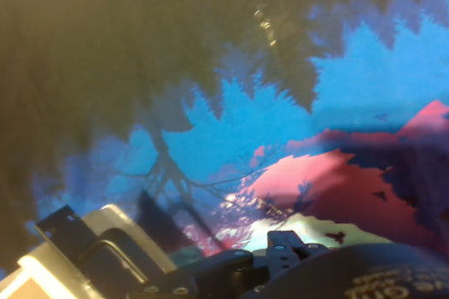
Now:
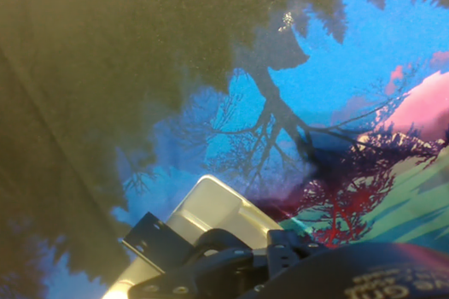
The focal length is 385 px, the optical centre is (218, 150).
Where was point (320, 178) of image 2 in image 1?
[196, 224]
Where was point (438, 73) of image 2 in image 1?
[291, 156]
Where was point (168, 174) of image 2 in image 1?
[75, 201]
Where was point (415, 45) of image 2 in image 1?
[275, 132]
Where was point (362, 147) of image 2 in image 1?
[229, 204]
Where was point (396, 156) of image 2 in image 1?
[255, 216]
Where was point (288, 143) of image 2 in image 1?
[173, 192]
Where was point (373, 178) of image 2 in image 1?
[236, 230]
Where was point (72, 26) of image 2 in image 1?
[6, 66]
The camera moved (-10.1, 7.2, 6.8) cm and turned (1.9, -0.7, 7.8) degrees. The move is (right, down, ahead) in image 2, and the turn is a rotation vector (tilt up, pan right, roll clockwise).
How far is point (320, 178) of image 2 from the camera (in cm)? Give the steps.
Match in image 1: (196, 224)
Lens distortion: small
With the camera's turn undone = (196, 224) rotated by (-1.9, 0.7, -7.8) degrees = (212, 239)
Disparity in x = 212 - 320 = -108 px
Pixels from centre = 212 - 218 = -6 px
Depth = (focal length · move right - pixels from centre · move ahead) / disparity = (385 · (-10.1) - (-6) · 6.8) / (-108) = (-3888.5 - (-40.8)) / (-108) = -3847.7 / (-108) = 35.6 cm
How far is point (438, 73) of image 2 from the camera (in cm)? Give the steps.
Match in image 1: (291, 156)
Lens distortion: small
With the camera's turn undone = (291, 156) rotated by (-1.9, 0.7, -7.8) degrees = (297, 158)
Disparity in x = 297 - 438 = -141 px
Pixels from centre = 297 - 218 = 79 px
Depth = (focal length · move right - pixels from centre · move ahead) / disparity = (385 · (-10.1) - 79 · 6.8) / (-141) = (-3888.5 - 537.2) / (-141) = -4425.7 / (-141) = 31.4 cm
